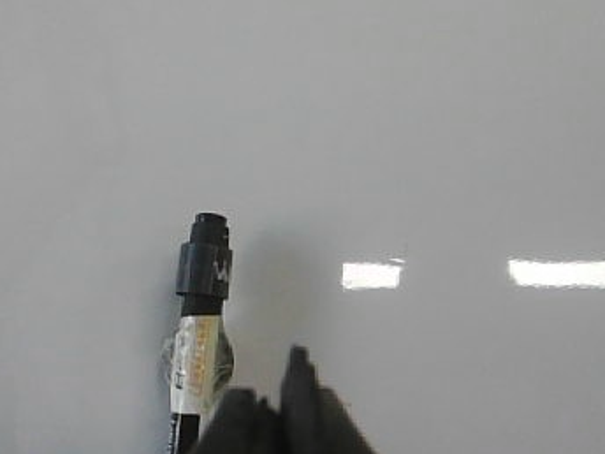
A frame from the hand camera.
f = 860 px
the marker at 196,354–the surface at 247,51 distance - 13.4 cm
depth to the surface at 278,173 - 37.3 cm
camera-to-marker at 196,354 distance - 33.8 cm
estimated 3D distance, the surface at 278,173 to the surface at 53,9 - 12.2 cm
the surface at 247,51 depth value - 37.9 cm
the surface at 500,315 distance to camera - 36.8 cm
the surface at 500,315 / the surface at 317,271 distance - 8.0 cm
